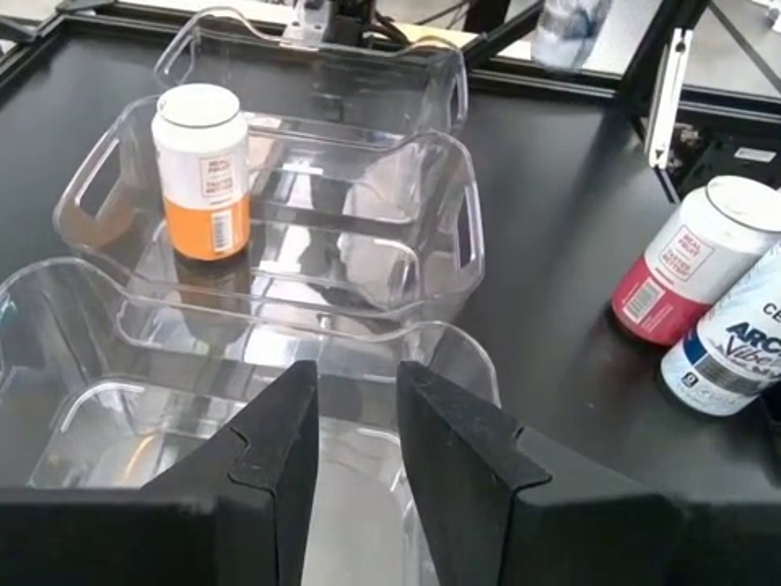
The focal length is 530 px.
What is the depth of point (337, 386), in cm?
37.1
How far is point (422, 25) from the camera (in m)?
0.79
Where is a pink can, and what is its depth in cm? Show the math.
Location: (684, 261)
Edge pixels: (665, 223), (730, 287)
Size in the image = sqrt((730 - 665)^2 + (287 - 223)^2) = 91 px
Actual size ≈ 5.8 cm
Distance from the camera = focal length * actual size / size in the image = 530 * 5.8 / 91 = 33.8 cm
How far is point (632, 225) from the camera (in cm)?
51.8
